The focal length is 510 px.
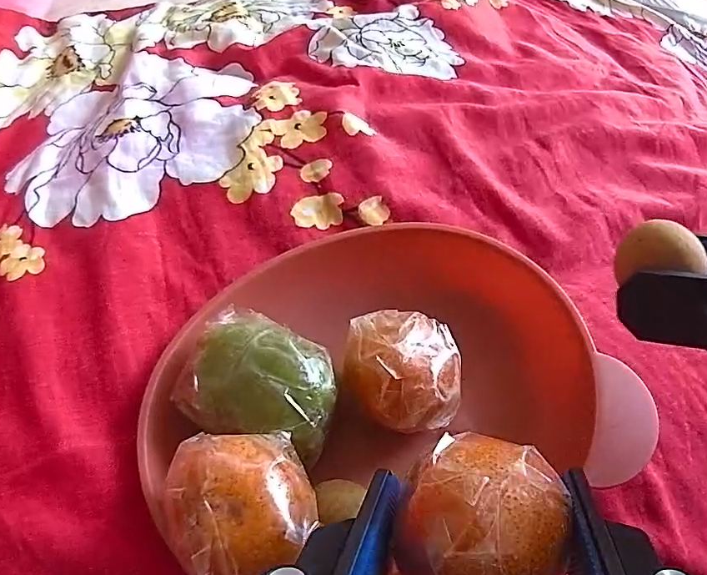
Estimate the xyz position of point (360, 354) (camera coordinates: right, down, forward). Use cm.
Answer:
(0.2, 2.0, 15.8)

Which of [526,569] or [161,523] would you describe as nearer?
[526,569]

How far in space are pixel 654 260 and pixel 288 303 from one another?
124 mm

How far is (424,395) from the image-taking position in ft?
0.494

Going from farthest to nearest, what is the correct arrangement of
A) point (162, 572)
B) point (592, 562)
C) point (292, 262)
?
point (292, 262), point (162, 572), point (592, 562)

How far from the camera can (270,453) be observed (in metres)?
0.125

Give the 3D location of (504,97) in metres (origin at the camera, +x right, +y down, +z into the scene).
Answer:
(0.086, -0.118, 0.289)

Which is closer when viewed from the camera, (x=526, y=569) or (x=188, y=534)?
(x=526, y=569)

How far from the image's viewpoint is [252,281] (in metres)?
0.186

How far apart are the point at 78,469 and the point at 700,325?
0.184 meters

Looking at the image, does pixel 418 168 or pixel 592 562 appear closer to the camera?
pixel 592 562

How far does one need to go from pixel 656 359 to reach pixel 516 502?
127mm

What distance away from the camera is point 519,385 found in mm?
173

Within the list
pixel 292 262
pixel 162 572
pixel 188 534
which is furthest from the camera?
pixel 292 262

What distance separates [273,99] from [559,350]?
0.652 ft

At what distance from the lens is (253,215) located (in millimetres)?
223

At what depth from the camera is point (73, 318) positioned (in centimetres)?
18.3

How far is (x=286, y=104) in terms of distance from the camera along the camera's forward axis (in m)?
0.265

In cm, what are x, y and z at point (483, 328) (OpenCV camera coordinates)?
(4.8, 1.5, 18.7)

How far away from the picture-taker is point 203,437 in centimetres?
12.7

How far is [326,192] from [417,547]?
0.170 metres

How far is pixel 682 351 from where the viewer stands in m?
0.177

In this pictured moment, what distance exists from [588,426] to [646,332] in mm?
51
